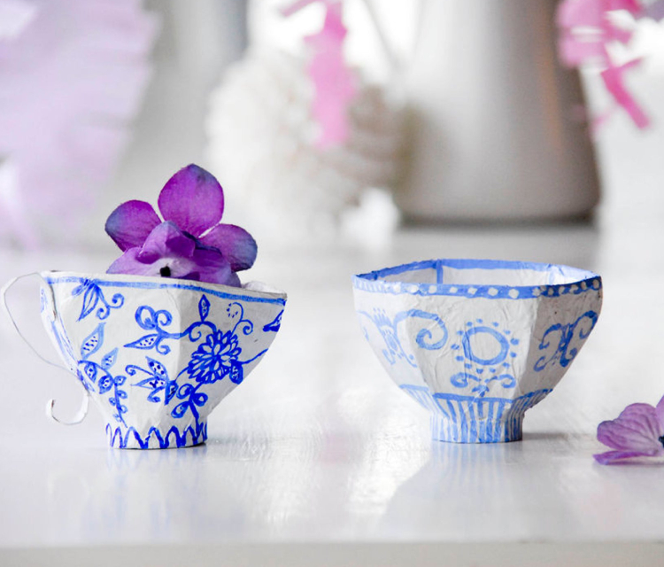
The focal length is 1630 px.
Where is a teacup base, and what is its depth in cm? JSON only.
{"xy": [474, 415], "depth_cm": 31.2}
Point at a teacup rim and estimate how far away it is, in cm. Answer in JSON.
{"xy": [476, 288], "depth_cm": 29.9}
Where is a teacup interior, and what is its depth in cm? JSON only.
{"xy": [482, 274], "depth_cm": 34.1}
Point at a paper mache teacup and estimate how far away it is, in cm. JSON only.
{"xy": [158, 348], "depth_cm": 30.1}
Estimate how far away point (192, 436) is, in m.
0.313
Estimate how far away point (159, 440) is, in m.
0.310
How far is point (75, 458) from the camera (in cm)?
30.4
